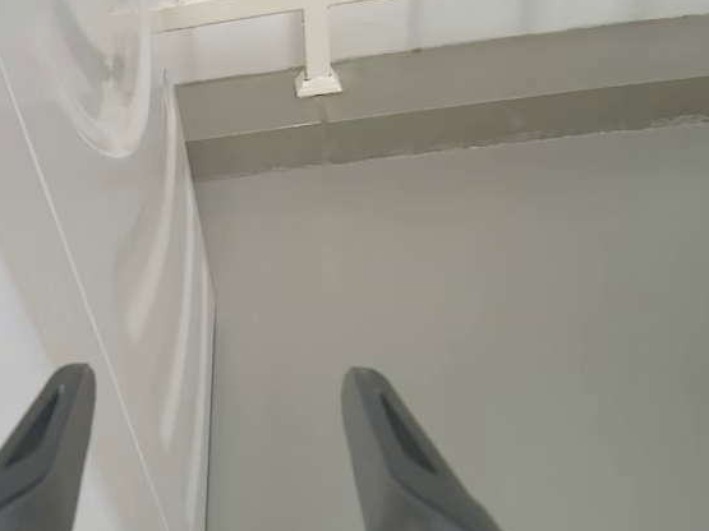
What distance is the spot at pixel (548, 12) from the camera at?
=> 112.6 cm
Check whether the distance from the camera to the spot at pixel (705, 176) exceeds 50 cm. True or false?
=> true
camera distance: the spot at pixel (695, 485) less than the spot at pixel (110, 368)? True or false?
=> false
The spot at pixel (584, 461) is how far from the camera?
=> 56.2 cm
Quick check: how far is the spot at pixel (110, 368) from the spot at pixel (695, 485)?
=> 47.2 cm
